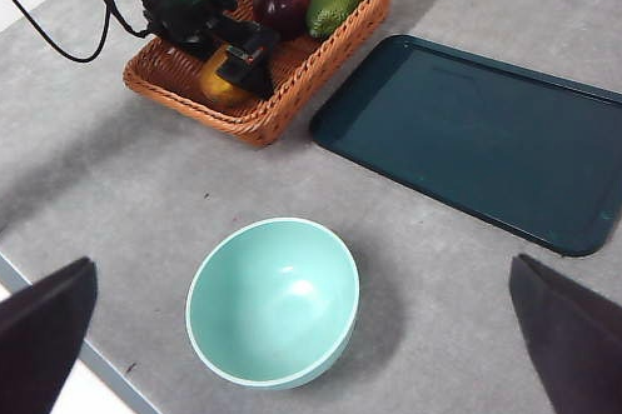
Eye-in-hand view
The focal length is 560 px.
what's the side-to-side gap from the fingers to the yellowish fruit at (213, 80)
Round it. 9 centimeters to the left.
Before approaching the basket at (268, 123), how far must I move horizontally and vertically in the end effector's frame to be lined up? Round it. 3 centimeters to the left; 9 centimeters down.
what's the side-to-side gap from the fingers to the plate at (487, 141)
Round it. 16 centimeters to the right.
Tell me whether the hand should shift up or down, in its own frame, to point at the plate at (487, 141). Down.
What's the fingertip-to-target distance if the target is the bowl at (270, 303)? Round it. Approximately 32 centimeters.
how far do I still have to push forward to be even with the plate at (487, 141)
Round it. Approximately 34 centimeters.
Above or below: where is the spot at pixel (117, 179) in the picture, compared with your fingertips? Above.
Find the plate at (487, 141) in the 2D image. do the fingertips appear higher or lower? Lower.
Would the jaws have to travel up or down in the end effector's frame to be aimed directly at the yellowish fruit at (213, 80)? Down.
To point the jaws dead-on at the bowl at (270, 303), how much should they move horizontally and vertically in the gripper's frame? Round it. 2 centimeters to the left; 20 centimeters down.
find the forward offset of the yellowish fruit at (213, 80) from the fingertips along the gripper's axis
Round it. Approximately 42 centimeters.
